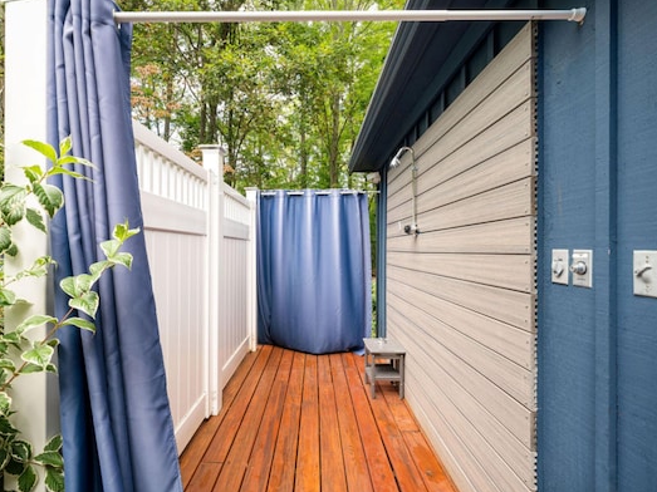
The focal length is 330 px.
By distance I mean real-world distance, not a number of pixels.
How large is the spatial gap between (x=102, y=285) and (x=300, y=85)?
386cm

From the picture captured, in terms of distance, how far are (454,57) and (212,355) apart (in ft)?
6.83

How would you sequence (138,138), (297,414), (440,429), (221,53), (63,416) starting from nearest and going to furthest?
(63,416) < (138,138) < (440,429) < (297,414) < (221,53)

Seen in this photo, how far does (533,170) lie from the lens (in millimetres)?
1055

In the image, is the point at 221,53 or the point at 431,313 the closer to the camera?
the point at 431,313

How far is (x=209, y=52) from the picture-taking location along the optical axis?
367 cm

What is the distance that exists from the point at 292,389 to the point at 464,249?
66.2 inches

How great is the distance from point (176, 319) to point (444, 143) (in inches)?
63.3

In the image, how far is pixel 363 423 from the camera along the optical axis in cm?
200

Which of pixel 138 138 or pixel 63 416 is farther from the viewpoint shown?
pixel 138 138

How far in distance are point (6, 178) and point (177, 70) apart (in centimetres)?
394

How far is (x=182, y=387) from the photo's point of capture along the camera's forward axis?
160 cm

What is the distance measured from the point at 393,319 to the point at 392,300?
16 centimetres

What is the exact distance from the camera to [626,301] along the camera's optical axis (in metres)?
0.79

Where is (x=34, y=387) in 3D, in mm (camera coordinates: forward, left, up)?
(798, 764, -367)

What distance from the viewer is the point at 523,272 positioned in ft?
3.60

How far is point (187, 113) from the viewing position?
15.3 feet

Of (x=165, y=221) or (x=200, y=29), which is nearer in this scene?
(x=165, y=221)

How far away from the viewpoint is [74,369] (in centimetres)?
80

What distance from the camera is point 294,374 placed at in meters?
2.77

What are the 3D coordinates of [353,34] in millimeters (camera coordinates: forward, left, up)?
(4837, -356, 3137)

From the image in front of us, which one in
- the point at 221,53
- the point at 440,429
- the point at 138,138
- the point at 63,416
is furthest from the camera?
the point at 221,53

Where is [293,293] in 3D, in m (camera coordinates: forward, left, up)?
(3.52, 0.39, -0.51)
